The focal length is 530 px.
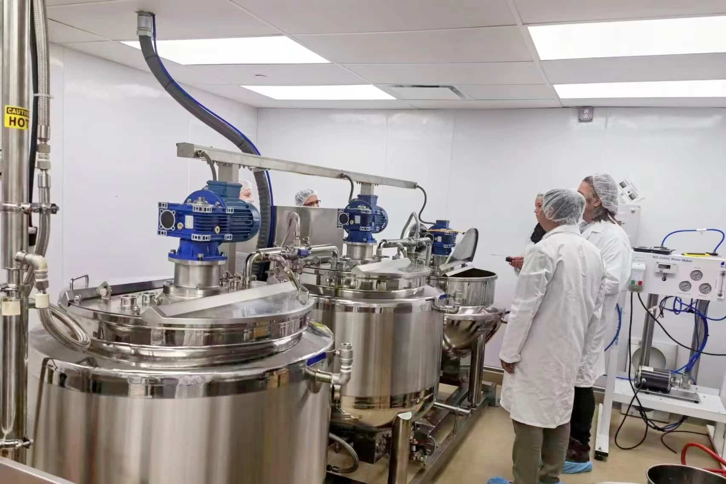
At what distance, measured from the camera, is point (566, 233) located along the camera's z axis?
2.37m

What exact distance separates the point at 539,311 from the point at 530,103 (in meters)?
2.02

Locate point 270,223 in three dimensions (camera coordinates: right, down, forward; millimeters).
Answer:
(-348, -71, 2002)

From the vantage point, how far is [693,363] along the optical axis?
3461mm

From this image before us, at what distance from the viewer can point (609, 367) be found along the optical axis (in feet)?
10.1

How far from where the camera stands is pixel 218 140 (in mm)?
4309

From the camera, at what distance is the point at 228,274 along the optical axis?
163 centimetres

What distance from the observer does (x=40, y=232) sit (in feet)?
3.72

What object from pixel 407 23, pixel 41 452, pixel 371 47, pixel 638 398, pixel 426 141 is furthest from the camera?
pixel 426 141

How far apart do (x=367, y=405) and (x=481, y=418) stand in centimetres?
164

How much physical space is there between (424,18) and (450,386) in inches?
106

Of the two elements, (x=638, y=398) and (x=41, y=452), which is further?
(x=638, y=398)

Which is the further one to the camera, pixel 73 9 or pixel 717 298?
pixel 717 298

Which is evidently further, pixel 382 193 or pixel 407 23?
pixel 382 193

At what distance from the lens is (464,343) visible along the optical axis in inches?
122

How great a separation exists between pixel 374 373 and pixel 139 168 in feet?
7.74

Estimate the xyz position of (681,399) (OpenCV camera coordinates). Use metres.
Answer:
(1.87, 0.93, 3.15)

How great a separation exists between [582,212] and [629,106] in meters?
1.71

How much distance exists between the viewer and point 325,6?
2.08 metres

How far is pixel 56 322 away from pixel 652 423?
355 centimetres

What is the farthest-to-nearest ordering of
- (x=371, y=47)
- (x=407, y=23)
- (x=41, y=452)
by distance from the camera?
(x=371, y=47) → (x=407, y=23) → (x=41, y=452)

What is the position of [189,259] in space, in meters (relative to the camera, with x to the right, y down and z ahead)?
(-0.44, 0.05, 1.37)

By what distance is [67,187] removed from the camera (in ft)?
10.2
